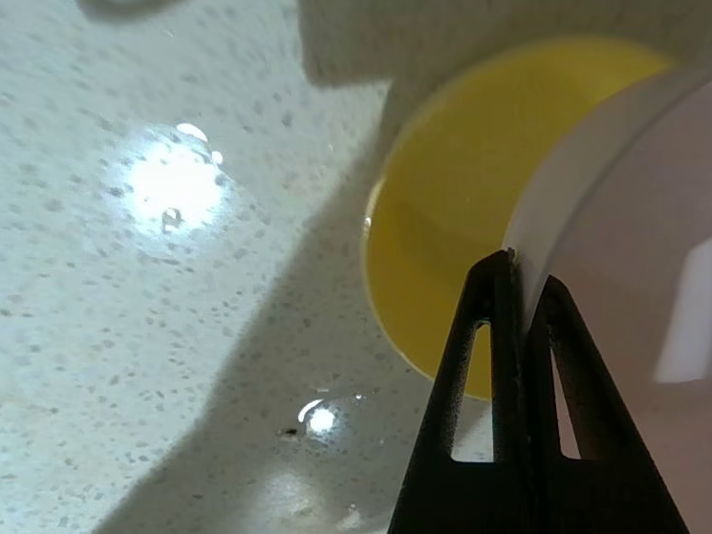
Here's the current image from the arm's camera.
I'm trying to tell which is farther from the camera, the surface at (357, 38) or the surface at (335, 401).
The surface at (335, 401)
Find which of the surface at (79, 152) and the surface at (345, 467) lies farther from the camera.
The surface at (345, 467)
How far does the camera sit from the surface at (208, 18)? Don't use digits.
Nineteen centimetres
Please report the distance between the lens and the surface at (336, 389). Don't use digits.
Twenty-six centimetres
